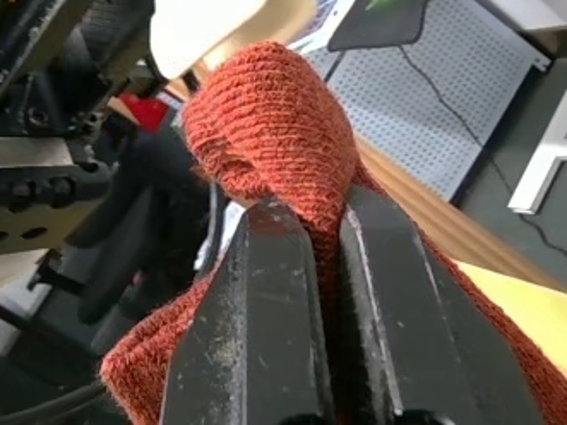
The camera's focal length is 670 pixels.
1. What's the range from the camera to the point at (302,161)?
0.089 m
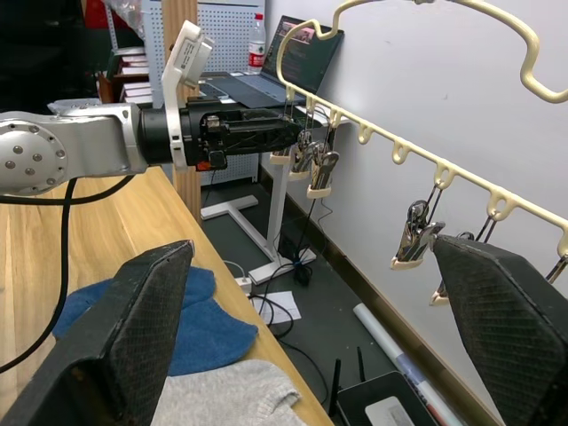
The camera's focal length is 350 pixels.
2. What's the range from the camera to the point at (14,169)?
0.244 m
